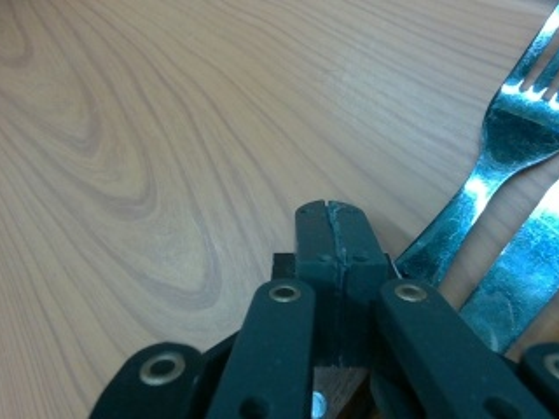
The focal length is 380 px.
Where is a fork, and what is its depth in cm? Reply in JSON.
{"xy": [533, 123], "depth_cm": 10.4}
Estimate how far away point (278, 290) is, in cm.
7.3
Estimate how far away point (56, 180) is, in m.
0.167
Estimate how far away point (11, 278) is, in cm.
15.9
